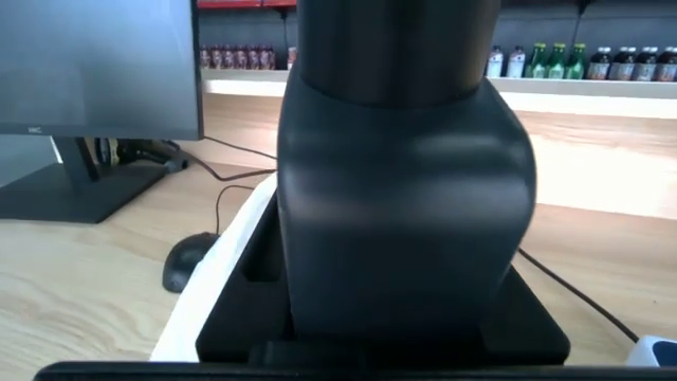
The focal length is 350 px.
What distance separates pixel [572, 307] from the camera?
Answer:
The depth of pixel [572, 307] is 337 millimetres.
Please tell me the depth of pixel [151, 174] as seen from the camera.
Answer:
Pixel [151, 174] sits 597 millimetres from the camera.
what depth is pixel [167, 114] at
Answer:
The depth at pixel [167, 114] is 471 millimetres.
